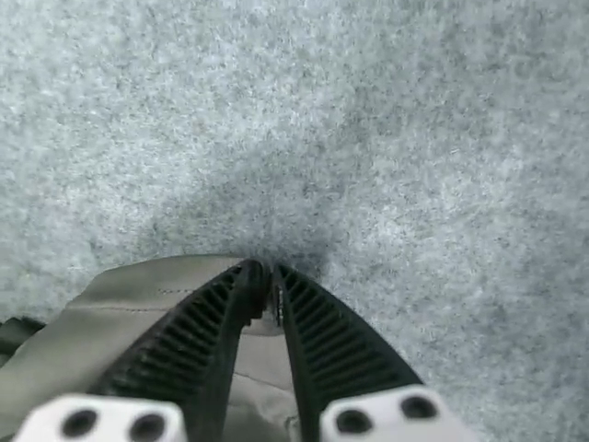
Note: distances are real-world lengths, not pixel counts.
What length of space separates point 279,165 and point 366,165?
0.033 m

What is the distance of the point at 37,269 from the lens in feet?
0.625

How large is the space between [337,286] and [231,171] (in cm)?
6.5

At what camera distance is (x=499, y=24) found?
0.447 ft

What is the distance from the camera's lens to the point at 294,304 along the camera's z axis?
113mm

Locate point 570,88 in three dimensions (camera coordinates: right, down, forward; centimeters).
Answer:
(9.5, -4.3, 14.1)

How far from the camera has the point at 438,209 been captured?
0.527 feet

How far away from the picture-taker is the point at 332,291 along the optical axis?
0.178m

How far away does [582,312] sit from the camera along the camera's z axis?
17.1cm

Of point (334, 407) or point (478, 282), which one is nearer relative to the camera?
point (334, 407)

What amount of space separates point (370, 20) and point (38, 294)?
0.185 m

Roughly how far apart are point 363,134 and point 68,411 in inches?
4.79

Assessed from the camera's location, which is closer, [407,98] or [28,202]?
[407,98]

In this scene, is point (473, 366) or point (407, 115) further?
point (473, 366)

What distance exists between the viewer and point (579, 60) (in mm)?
138

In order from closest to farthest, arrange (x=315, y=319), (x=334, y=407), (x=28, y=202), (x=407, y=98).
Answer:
1. (x=334, y=407)
2. (x=315, y=319)
3. (x=407, y=98)
4. (x=28, y=202)

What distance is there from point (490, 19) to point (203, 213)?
123 millimetres

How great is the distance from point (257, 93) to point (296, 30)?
2.5cm

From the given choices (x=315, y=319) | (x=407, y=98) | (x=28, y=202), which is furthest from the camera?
(x=28, y=202)

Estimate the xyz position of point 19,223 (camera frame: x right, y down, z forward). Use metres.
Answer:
(-0.118, 0.003, 0.183)

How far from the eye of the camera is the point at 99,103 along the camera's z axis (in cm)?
16.1

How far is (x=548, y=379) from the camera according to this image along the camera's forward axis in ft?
0.604

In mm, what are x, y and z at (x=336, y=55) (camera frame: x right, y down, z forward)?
(16, -55, 145)
